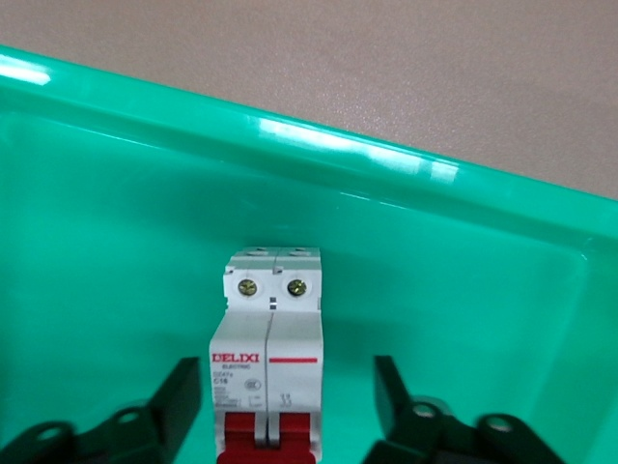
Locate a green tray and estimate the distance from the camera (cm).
(x=463, y=291), 18 cm

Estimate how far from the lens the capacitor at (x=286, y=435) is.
not found

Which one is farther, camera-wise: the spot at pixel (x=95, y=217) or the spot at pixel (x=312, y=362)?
the spot at pixel (x=95, y=217)

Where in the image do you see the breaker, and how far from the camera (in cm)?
(x=267, y=371), 12 cm

